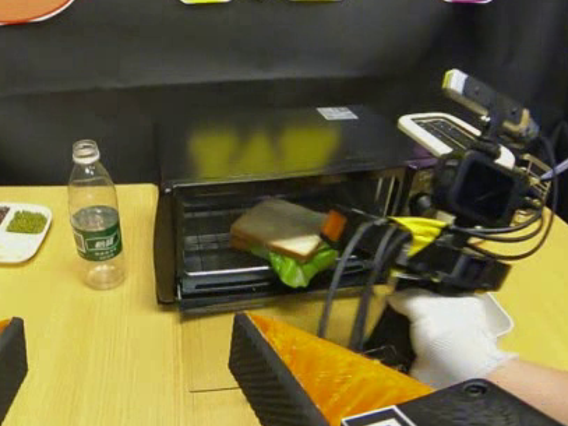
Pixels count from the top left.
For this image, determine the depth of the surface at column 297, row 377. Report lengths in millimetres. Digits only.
119
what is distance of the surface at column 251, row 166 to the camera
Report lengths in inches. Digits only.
18
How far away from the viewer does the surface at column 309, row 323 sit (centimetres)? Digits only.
51
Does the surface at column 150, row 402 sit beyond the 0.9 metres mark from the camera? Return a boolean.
false
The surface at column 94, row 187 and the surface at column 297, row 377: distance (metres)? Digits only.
0.39
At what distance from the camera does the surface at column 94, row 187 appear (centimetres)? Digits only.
44
